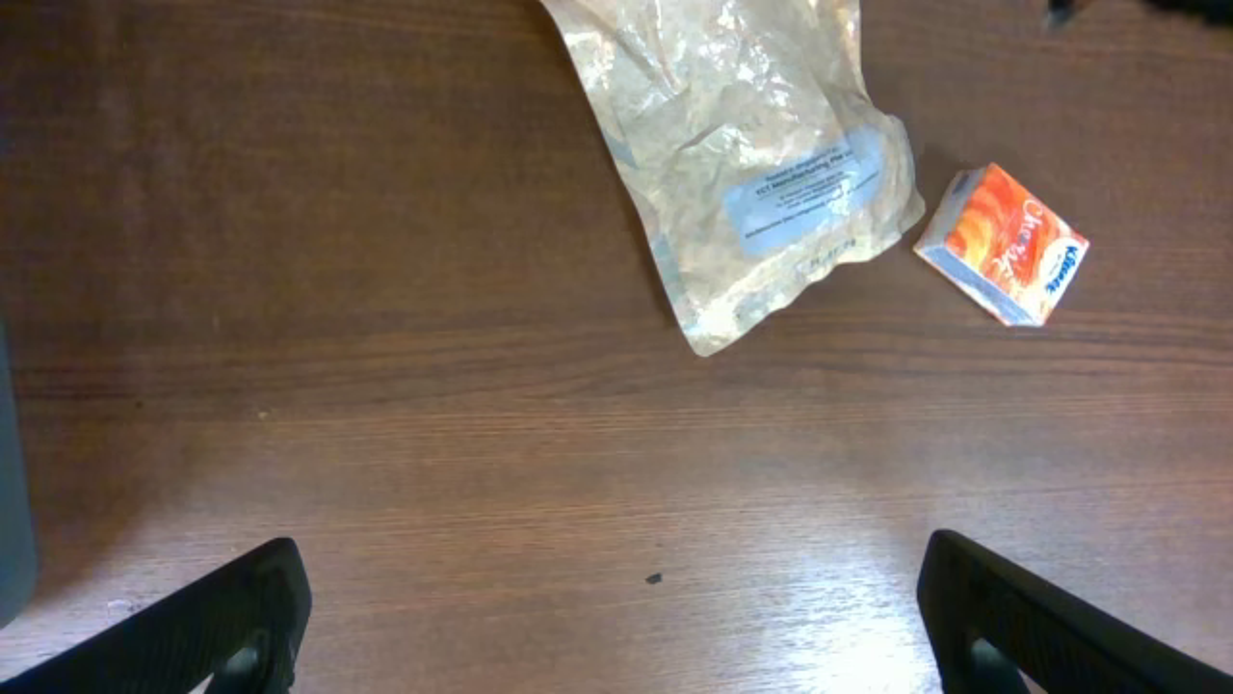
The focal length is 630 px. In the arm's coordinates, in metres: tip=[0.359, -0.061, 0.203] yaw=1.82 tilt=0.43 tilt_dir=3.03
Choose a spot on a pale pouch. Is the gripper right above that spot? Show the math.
Pale pouch: pixel (760, 153)
Where the gripper would land: (545, 393)
Gap right in the picture ≈ 0.095 m
Gap up in the picture ≈ 0.113 m
Picture right, in the arm's axes = (cos(yaw), sin(yaw)) = (cos(1.82), sin(1.82)) = (-0.247, 0.969)
Picture up, in the arm's axes = (-sin(yaw), cos(yaw)) = (-0.969, -0.247)
Move = gap right * picture right + gap up * picture up = 0.095 * (-0.247, 0.969) + 0.113 * (-0.969, -0.247) = (-0.133, 0.064) m
Target = tip + move = (0.359, -0.061) + (-0.133, 0.064) = (0.226, 0.003) m
Distance to move = sqrt((-0.133)^2 + 0.064^2) = 0.148 m
Lined up (within 0.02 m)? 0.148 >= 0.02, so no
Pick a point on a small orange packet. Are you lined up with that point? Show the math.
Small orange packet: pixel (998, 243)
Where the gripper would land: (545, 393)
Gap right in the picture ≈ 0.222 m
Gap up in the picture ≈ 0.077 m
Picture right, in the arm's axes = (cos(yaw), sin(yaw)) = (cos(1.82), sin(1.82)) = (-0.247, 0.969)
Picture up, in the arm's axes = (-sin(yaw), cos(yaw)) = (-0.969, -0.247)
Move = gap right * picture right + gap up * picture up = 0.222 * (-0.247, 0.969) + 0.077 * (-0.969, -0.247) = (-0.129, 0.196) m
Target = tip + move = (0.359, -0.061) + (-0.129, 0.196) = (0.230, 0.135) m
Distance to move = sqrt((-0.129)^2 + 0.196^2) = 0.235 m
Lined up (within 0.02 m)? 0.235 >= 0.02, so no
